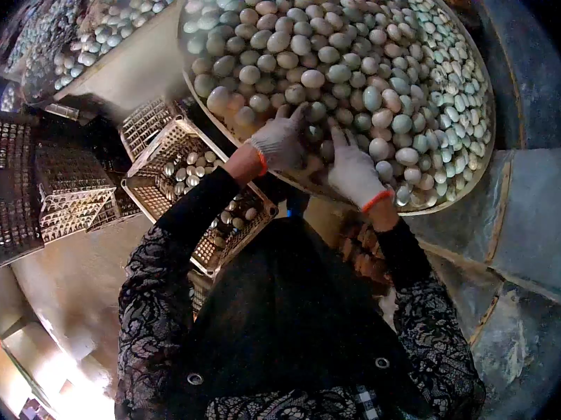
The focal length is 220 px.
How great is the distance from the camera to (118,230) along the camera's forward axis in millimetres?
1219

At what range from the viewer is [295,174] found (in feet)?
1.285

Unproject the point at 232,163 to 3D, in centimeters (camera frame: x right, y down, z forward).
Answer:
(-6.9, -6.6, 29.8)

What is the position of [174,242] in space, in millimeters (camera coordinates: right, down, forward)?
(-147, 45, 268)

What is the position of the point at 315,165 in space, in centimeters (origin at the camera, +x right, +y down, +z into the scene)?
(6.7, -8.5, 39.7)

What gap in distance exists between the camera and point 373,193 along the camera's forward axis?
342 mm

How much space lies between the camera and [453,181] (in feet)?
1.416

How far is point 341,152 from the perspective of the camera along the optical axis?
0.362 m

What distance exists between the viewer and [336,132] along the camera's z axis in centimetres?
36.9

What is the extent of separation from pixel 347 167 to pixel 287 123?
5.04 inches

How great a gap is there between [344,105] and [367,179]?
177 mm

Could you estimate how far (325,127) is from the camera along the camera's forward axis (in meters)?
0.404

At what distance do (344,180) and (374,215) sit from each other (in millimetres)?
79

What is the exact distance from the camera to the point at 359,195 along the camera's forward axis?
1.134ft

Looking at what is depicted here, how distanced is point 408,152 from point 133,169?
0.764m

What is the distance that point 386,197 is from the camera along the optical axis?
340 mm
